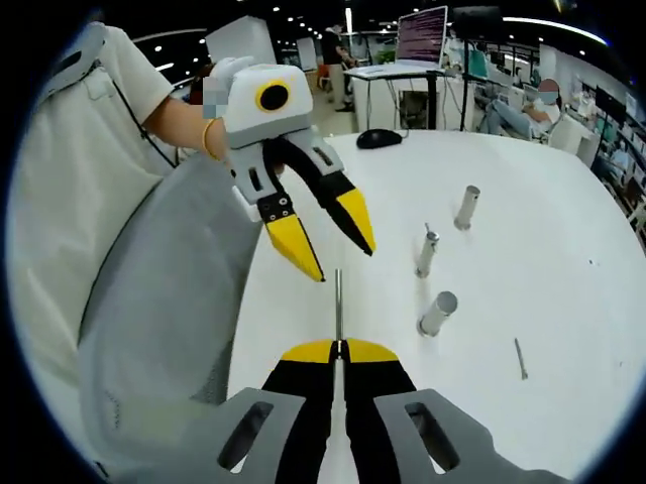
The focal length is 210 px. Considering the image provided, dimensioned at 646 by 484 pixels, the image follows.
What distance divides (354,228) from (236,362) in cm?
19.4

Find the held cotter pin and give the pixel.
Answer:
(338,297)

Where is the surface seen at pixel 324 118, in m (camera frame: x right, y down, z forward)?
(-0.147, -1.952, 2.877)

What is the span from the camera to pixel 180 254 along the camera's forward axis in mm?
224

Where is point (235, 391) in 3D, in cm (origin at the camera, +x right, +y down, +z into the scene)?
(-10.6, 15.8, 17.2)

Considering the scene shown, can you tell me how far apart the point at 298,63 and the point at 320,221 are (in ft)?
18.419

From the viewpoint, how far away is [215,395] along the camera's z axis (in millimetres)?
214

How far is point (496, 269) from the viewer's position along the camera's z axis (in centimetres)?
21.4

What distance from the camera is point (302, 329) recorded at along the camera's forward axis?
21.4 centimetres

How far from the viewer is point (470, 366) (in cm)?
15.5

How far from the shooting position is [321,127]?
260.3cm

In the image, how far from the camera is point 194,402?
0.574 ft

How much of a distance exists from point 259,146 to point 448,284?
0.786ft

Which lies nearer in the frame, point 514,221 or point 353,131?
point 514,221

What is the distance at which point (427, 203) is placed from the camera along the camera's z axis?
30.7 cm

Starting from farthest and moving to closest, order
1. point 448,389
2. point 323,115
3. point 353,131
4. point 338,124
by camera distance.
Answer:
point 323,115
point 338,124
point 353,131
point 448,389

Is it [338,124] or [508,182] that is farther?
[338,124]

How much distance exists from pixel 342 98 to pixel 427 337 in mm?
3739
